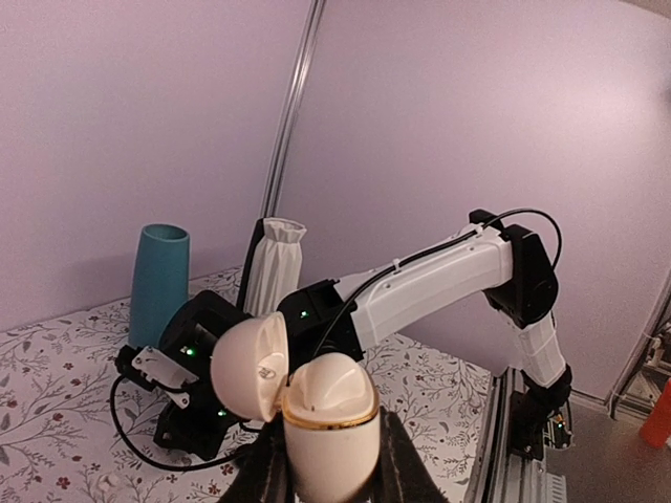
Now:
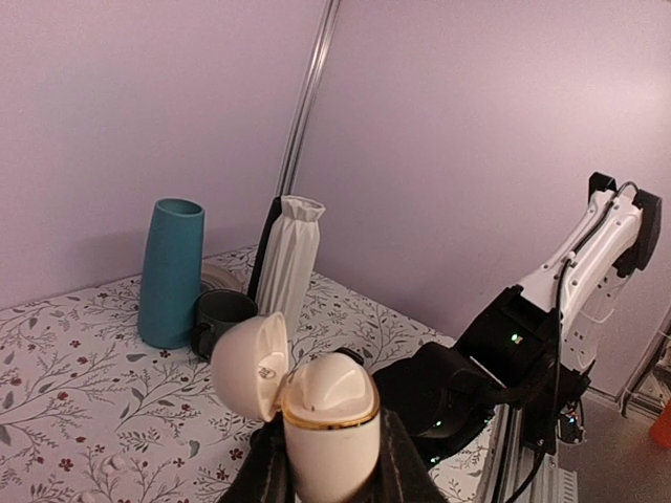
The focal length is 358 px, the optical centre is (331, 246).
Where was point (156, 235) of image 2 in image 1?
[144, 260]
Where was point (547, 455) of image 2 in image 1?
[535, 461]
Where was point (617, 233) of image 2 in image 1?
moved
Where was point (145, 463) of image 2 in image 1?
[139, 480]
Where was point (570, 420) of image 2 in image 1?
[558, 426]
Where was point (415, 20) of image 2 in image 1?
[392, 38]
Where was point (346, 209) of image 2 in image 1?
[329, 227]
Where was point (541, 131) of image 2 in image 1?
[518, 144]
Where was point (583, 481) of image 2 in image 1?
[572, 484]
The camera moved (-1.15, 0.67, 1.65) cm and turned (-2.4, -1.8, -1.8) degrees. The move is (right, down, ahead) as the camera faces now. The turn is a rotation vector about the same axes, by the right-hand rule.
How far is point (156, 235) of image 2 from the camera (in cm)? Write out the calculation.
Same point in image 1: (144, 260)
Lens distortion: too large to triangulate
Depth by eye ≈ 43.1 cm
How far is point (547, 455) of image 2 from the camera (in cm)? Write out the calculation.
Same point in image 1: (535, 461)
Lens distortion: too large to triangulate
Depth by eye ≈ 43.6 cm
